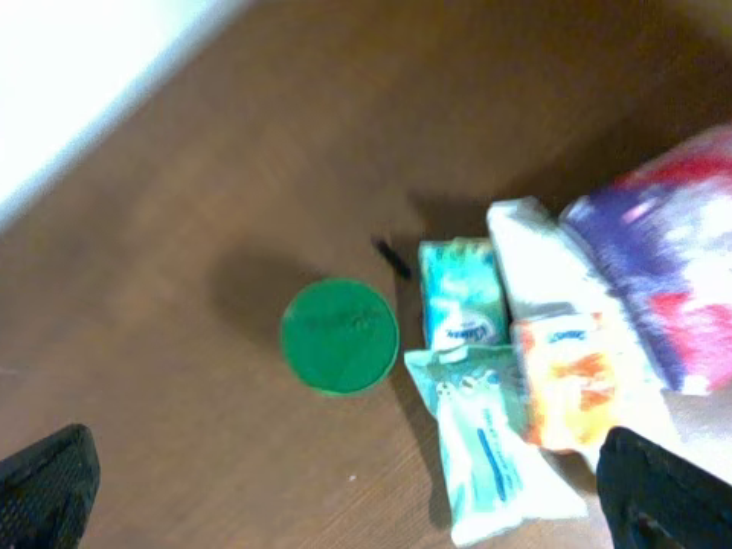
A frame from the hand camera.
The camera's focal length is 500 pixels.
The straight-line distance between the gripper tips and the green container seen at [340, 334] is 0.174 meters.
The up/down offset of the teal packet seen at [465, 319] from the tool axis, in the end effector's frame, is 0.088 meters down.
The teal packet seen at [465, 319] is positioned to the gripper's right.
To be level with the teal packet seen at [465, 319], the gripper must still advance 0.205 meters.
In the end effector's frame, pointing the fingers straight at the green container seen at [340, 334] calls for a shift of 0.002 meters left and 0.071 meters down.
